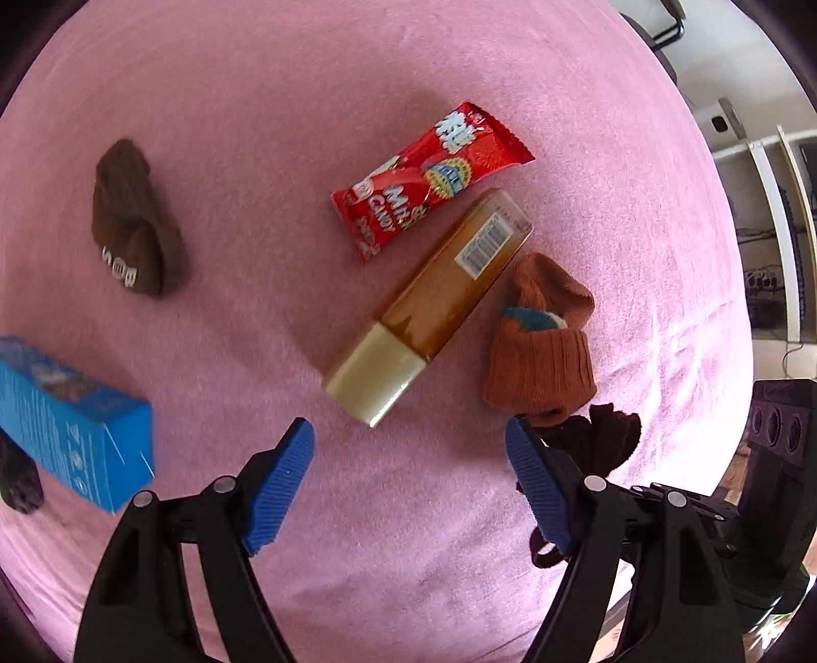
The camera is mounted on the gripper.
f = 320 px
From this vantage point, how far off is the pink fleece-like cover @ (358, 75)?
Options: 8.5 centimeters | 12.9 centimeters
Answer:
12.9 centimeters
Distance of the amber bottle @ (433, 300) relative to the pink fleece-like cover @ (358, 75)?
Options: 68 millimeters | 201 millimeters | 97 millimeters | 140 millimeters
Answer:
140 millimeters
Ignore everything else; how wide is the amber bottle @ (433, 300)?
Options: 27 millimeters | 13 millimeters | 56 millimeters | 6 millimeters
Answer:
27 millimeters
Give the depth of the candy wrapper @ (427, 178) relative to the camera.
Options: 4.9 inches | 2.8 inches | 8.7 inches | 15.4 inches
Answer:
4.9 inches
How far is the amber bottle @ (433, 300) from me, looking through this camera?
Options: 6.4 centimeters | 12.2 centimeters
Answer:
12.2 centimeters
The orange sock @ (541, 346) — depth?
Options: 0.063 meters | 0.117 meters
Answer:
0.117 meters
